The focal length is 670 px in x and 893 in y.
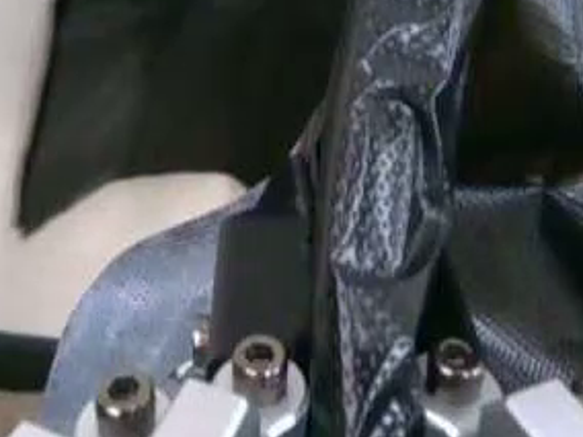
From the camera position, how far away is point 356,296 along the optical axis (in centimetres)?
9.5

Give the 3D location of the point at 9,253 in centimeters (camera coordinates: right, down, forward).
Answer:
(-19.8, 1.8, 45.6)

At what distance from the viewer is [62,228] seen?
1.501 feet

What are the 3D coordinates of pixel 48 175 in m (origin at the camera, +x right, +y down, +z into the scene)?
(-0.132, -0.018, 0.354)

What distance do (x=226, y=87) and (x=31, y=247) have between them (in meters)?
0.17

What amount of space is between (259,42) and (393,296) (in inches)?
12.51

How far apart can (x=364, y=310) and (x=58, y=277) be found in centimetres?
43.0

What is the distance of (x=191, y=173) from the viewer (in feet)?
1.52

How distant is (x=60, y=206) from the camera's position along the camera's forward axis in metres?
0.38

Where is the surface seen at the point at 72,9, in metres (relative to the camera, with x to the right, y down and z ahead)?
(-0.102, -0.073, 0.303)

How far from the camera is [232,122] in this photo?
0.43 metres

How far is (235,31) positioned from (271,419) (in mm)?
315

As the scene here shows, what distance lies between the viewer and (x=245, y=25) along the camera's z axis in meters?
0.39

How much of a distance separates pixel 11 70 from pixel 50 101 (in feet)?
0.24

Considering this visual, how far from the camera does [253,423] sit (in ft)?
0.28

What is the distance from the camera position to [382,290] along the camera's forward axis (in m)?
0.10

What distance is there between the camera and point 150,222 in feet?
1.56

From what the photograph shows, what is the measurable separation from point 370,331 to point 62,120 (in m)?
0.28
